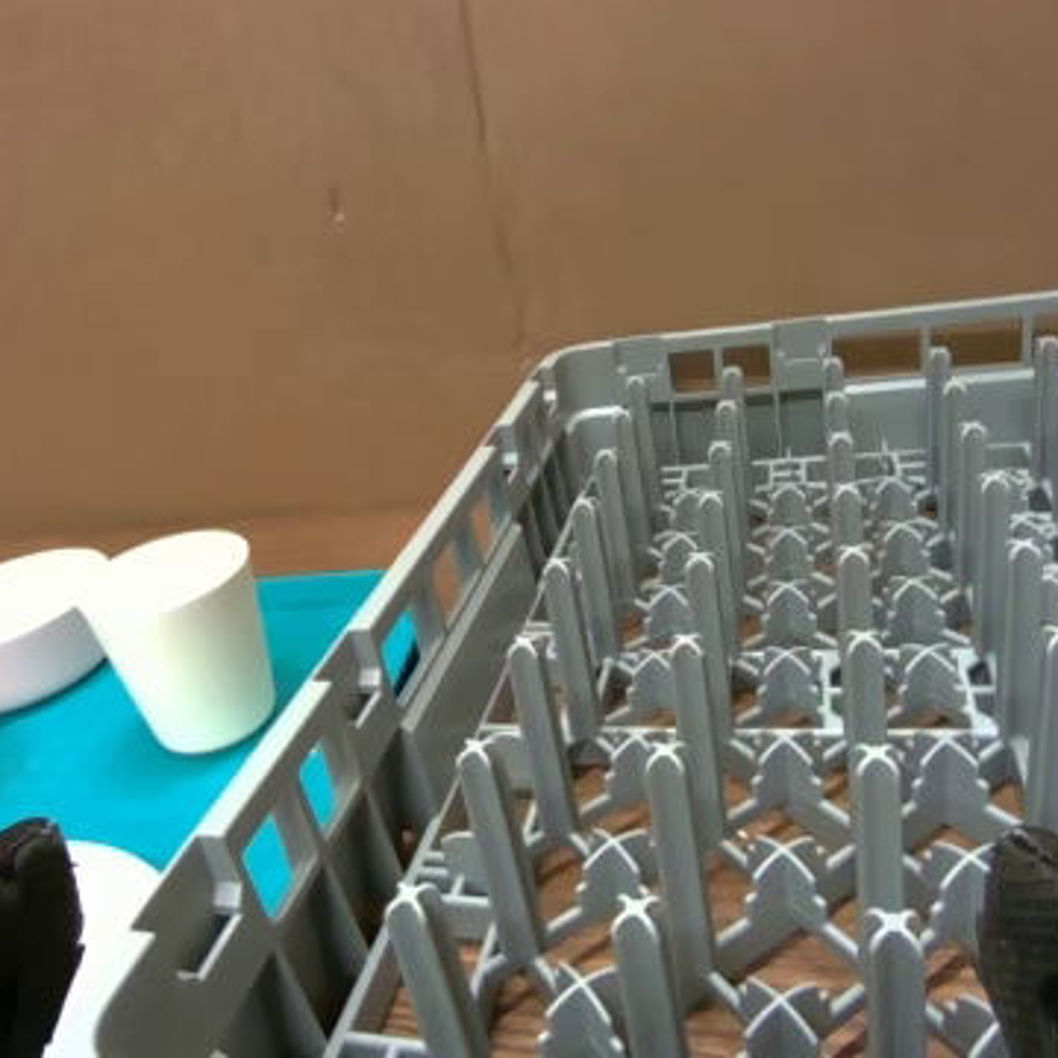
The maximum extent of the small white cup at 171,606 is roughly 10.2cm.
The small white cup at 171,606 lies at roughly 39.5cm from the camera.
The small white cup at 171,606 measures 6.5cm across.
